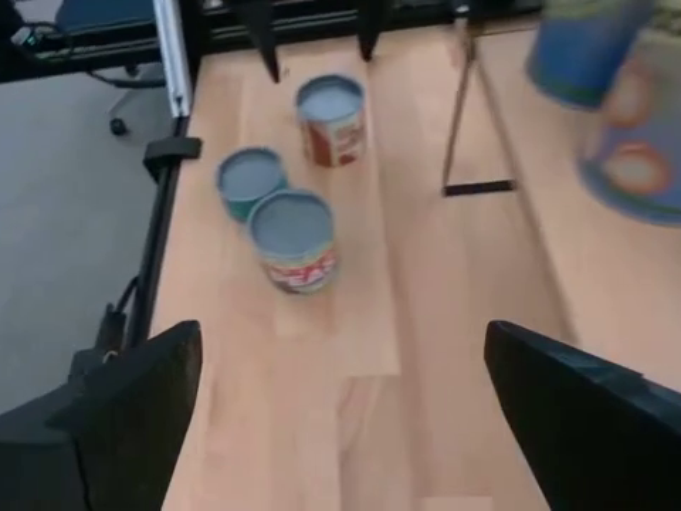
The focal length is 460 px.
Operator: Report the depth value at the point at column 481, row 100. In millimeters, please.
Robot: That's 470 mm.
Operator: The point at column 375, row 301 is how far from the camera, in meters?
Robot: Around 0.359 m.
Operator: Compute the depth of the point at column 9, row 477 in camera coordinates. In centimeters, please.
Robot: About 4.4 cm from the camera.
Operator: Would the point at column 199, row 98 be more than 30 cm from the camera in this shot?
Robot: Yes.
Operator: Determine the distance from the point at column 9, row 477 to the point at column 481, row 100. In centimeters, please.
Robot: Approximately 49.3 cm.
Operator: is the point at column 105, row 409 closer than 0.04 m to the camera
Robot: No.
